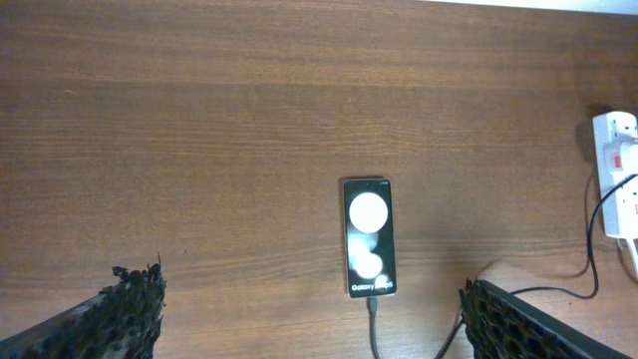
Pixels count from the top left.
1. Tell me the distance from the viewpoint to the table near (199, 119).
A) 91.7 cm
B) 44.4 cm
B
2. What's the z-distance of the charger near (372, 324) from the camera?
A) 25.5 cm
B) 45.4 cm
B
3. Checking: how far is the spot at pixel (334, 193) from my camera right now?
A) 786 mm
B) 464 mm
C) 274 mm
B
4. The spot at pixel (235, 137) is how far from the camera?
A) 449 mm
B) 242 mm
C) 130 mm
A
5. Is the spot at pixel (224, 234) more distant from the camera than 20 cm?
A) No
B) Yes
B
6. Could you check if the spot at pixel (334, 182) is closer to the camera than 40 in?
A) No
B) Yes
B
